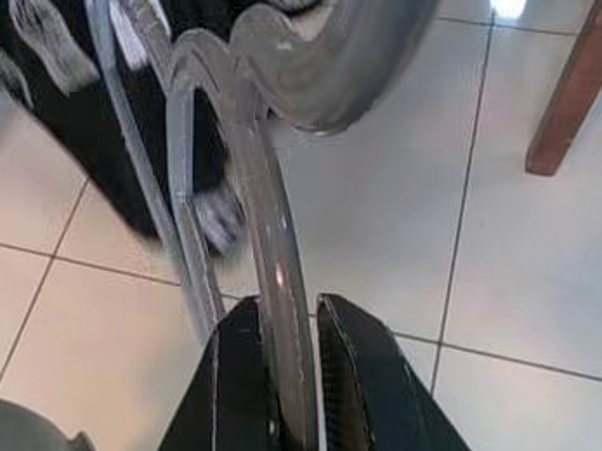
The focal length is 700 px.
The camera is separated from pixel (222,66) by nine centimetres.
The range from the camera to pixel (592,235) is ninety-nine centimetres.
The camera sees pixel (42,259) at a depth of one hundred one centimetres.
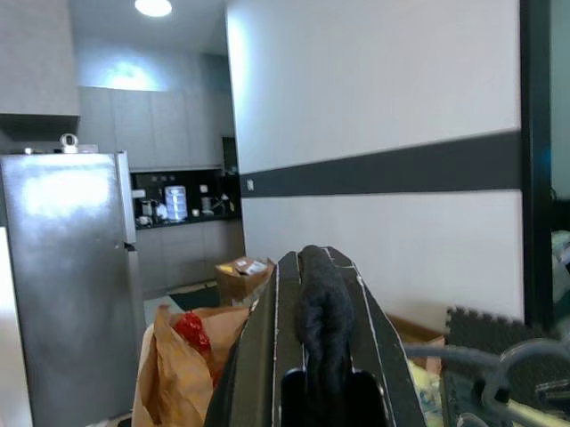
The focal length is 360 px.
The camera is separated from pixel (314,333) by seven centimetres.
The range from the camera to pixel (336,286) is seven centimetres.
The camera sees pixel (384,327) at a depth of seven centimetres.
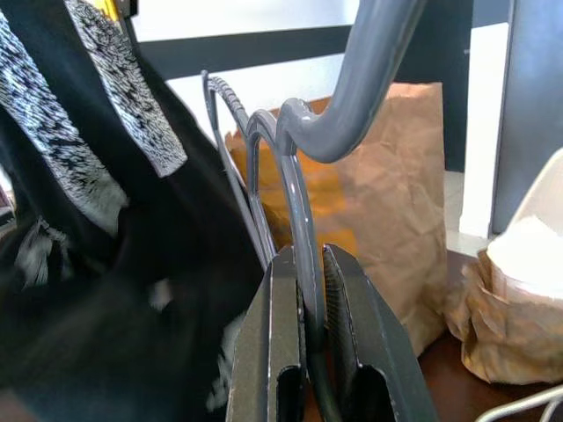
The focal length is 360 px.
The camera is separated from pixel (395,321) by seven centimetres.
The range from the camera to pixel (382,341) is seven centimetres.
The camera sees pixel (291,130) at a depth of seven centimetres.
